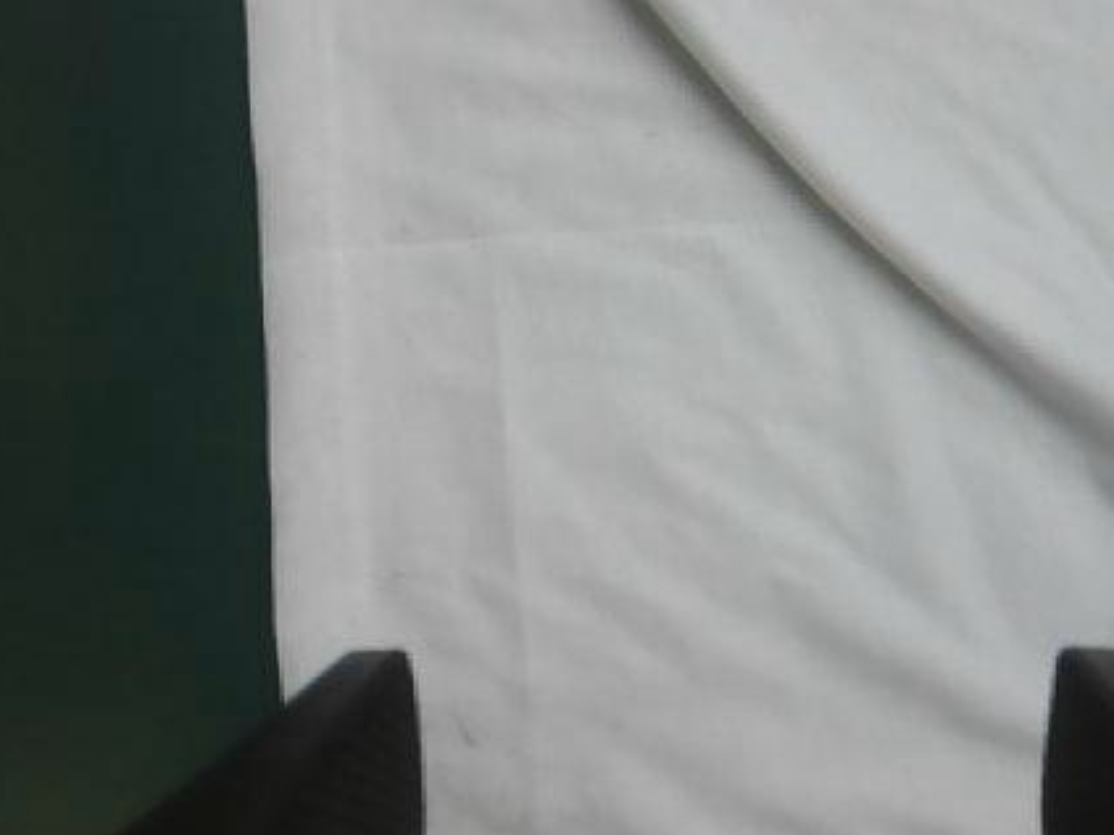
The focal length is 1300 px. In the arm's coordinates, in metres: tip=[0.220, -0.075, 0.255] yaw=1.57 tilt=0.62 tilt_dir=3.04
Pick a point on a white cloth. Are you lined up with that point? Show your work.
White cloth: pixel (833, 298)
Where the gripper would land, going straight down: (683, 741)
Offset right in the image ≈ 0.039 m
Offset up in the image ≈ 0.106 m
Image right, in the arm's axes = (cos(yaw), sin(yaw)) = (cos(1.57), sin(1.57)) = (0.001, 1.000)
Image up, in the arm's axes = (-sin(yaw), cos(yaw)) = (-1.000, 0.001)
Move = offset right * image right + offset up * image up = 0.039 * (0.001, 1.000) + 0.106 * (-1.000, 0.001) = (-0.106, 0.039) m
Target = tip + move = (0.220, -0.075) + (-0.106, 0.039) = (0.114, -0.036) m
Distance to move = sqrt((-0.106)^2 + 0.039^2) = 0.113 m
Lined up (within 0.02 m)? 0.113 >= 0.02, so no
